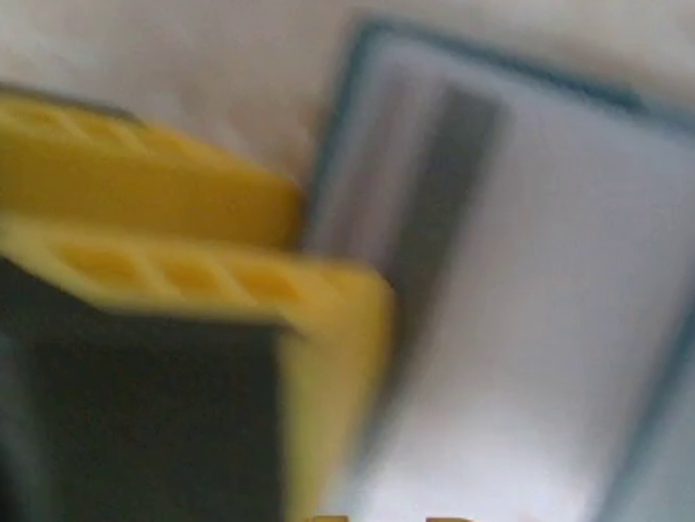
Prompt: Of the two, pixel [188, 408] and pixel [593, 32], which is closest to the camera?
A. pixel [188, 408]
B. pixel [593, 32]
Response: A.

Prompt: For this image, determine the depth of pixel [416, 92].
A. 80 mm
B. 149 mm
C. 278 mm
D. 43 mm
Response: B.

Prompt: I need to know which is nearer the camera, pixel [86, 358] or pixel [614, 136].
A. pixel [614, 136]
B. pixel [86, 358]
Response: B.

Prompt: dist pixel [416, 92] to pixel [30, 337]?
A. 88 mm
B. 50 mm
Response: A.

